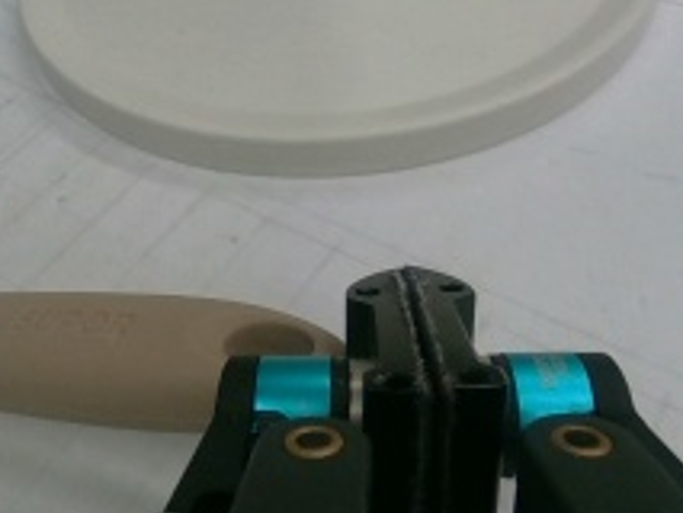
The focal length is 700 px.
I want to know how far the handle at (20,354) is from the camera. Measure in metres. about 0.137 metres
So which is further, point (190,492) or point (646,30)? point (646,30)
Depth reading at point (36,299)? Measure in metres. about 0.143 metres
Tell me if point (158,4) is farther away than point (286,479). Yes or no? yes
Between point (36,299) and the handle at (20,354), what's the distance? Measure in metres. about 0.012 metres
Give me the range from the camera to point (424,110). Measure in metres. about 0.179 metres
